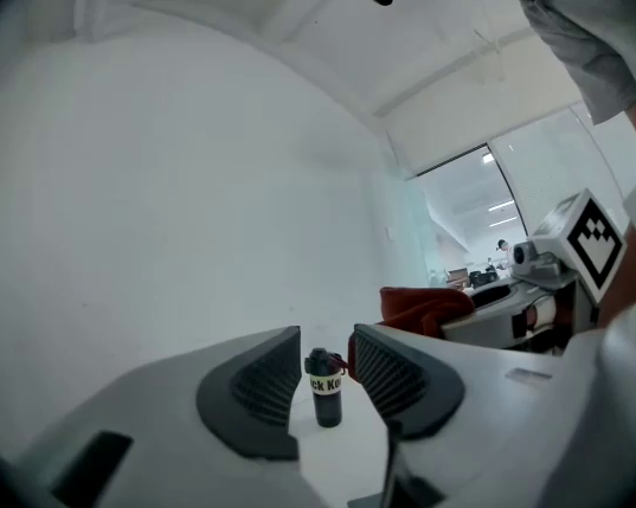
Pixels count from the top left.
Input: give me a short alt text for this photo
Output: wide-angle view of a dark bottle between two black gripper fingers in a white room.
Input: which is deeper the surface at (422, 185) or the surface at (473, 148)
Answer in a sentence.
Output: I'd go with the surface at (422, 185).
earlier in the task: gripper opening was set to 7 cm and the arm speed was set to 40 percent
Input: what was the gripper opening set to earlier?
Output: it was set to 7 cm.
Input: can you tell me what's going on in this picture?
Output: a gripper with two black ridged fingers is pointed at a dark bottle with a light label band on a white surface, with a white wall behind it and someone partly visible on the right.
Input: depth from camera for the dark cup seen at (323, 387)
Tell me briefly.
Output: 39.3 centimetres.
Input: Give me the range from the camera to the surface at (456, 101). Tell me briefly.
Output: Maybe 139.7 centimetres.
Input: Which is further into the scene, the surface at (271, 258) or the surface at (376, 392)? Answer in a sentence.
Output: The surface at (271, 258) sits farther back.
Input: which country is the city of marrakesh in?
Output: morocco
